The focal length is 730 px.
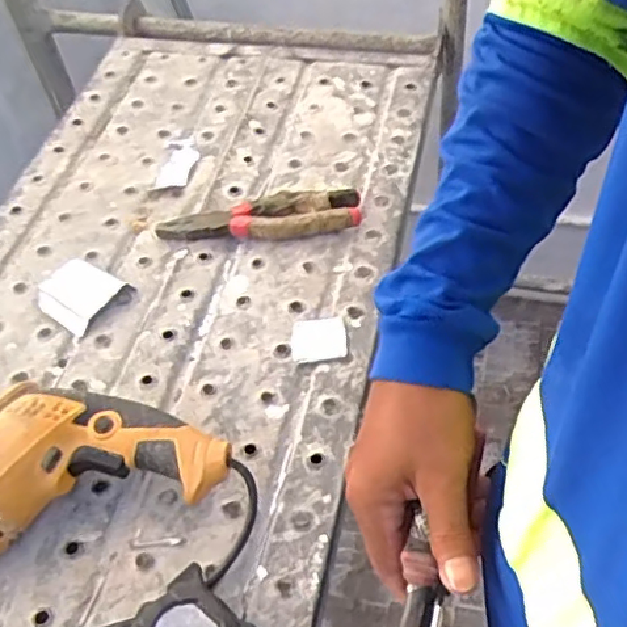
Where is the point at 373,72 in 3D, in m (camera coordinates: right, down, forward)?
(0.074, -0.289, 0.904)

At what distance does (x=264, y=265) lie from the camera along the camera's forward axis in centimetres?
70.4

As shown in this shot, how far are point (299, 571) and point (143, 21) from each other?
816mm

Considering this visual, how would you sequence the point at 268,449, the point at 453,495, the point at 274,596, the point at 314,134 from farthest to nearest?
the point at 314,134 → the point at 268,449 → the point at 274,596 → the point at 453,495

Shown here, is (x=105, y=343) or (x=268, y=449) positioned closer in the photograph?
(x=268, y=449)

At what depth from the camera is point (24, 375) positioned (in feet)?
2.10

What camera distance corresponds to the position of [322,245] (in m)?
0.71

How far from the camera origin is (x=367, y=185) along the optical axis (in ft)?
2.52

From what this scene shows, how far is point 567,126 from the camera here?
1.249ft

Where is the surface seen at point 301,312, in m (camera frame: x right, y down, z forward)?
(-0.010, 0.000, 0.658)

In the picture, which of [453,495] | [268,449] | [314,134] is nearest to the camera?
[453,495]

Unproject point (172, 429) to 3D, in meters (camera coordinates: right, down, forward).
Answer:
(-0.099, 0.082, 0.518)

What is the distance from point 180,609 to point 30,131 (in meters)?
1.10

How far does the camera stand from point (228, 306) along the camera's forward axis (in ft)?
2.22

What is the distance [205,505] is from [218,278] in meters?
0.24

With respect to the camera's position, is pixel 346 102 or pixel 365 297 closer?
pixel 365 297

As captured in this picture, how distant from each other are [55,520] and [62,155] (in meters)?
0.46

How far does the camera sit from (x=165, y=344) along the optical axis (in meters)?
0.65

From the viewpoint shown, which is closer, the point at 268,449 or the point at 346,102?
the point at 268,449

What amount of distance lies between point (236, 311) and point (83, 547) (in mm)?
245

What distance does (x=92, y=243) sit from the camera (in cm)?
74.8

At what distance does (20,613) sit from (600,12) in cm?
50.5

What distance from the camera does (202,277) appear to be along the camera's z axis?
0.70 metres
